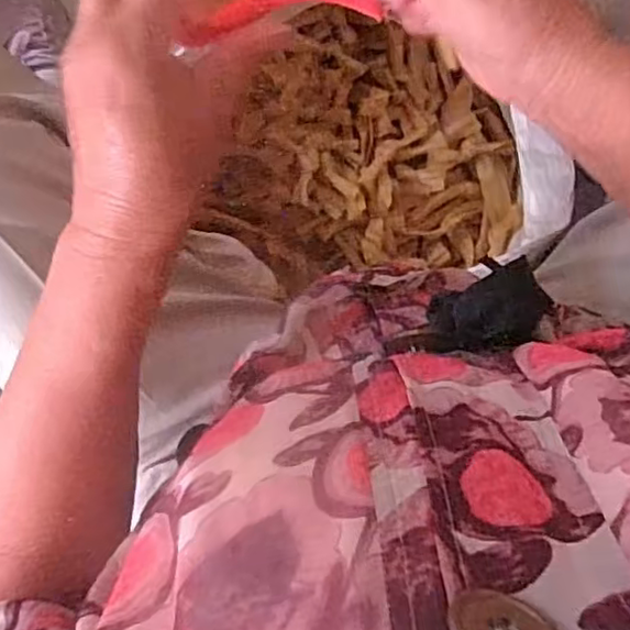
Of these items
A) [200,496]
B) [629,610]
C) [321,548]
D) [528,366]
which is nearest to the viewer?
[629,610]

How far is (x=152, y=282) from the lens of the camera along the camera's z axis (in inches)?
11.53

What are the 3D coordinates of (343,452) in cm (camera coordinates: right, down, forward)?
(1.0, 4.7, 24.5)

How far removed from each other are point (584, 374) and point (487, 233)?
0.378m

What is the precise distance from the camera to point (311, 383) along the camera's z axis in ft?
0.966

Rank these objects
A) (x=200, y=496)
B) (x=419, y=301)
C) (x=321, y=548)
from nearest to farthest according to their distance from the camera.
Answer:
(x=321, y=548), (x=200, y=496), (x=419, y=301)

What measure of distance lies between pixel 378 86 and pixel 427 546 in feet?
1.555

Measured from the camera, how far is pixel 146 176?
272mm

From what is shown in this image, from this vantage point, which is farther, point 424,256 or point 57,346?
point 424,256

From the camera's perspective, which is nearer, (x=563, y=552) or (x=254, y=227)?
(x=563, y=552)

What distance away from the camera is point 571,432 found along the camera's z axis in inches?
10.11

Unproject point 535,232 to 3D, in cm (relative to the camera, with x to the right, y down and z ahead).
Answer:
(17.5, -6.8, 54.9)

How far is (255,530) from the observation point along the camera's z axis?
0.752ft

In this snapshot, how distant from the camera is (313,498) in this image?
23.1 centimetres

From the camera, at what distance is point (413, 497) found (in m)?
0.228

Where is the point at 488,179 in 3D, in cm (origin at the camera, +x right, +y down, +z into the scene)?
(15.5, -12.3, 61.4)

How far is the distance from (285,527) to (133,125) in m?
0.159

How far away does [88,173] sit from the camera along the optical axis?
0.283 metres

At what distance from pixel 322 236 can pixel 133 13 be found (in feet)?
1.242

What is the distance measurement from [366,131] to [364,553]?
45.0 centimetres

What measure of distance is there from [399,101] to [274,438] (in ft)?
1.399

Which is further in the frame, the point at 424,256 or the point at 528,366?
the point at 424,256

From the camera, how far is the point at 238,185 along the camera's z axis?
614 mm
